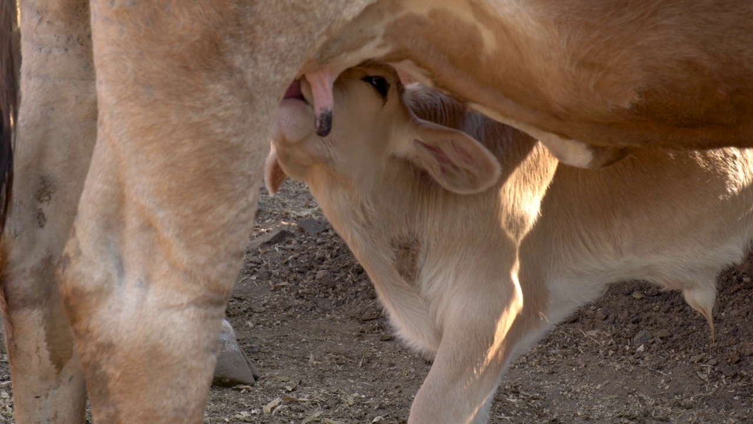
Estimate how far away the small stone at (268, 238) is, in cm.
606.6
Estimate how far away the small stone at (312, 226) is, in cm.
610.9
